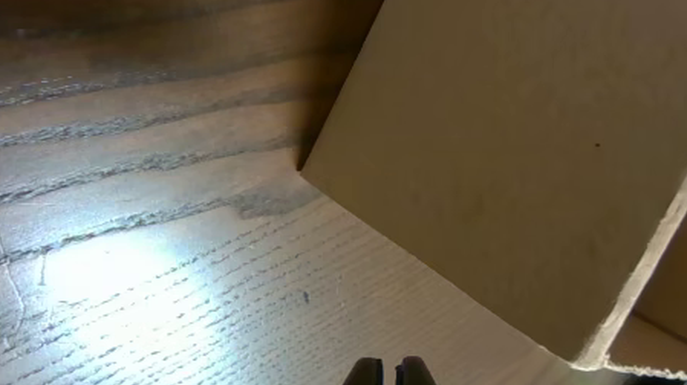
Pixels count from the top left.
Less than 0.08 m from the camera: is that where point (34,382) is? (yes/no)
No

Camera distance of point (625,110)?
0.090 m

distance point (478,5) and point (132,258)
0.112 m

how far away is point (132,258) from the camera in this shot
0.138 m

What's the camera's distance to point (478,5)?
0.122 m

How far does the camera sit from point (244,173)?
0.148 m

